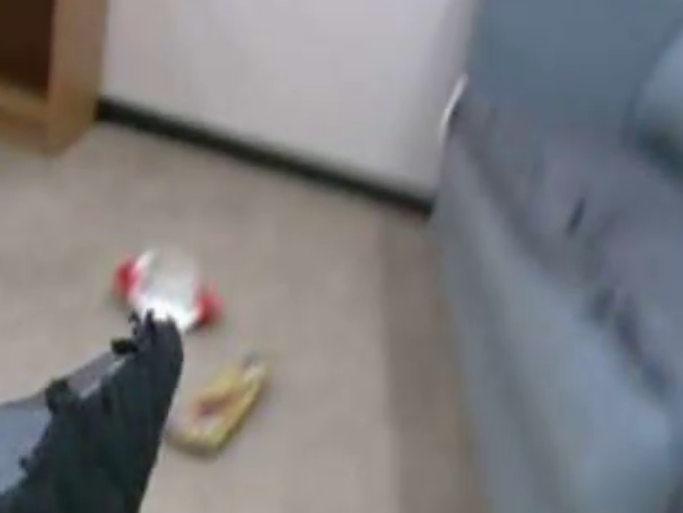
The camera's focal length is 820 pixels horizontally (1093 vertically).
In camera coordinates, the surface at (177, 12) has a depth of 6.5 ft.
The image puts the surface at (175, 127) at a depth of 6.7 ft.
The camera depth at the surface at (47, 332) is 3.8 ft.
